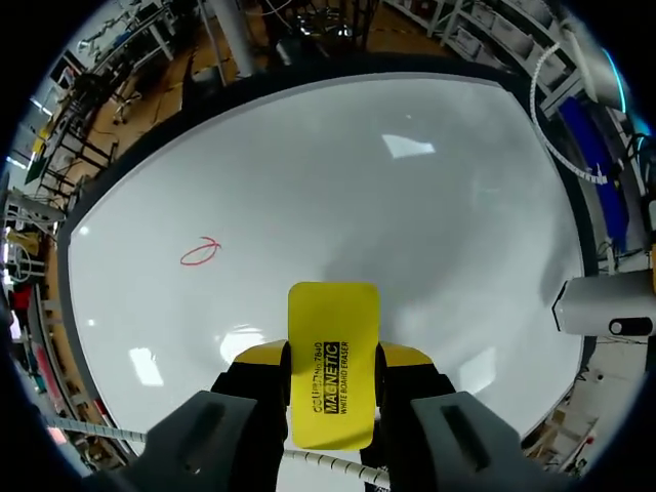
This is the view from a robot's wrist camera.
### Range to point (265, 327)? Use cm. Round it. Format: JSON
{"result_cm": 16}

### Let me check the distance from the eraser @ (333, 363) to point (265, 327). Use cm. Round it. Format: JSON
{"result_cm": 9}

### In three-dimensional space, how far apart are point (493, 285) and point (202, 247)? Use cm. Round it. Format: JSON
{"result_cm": 28}

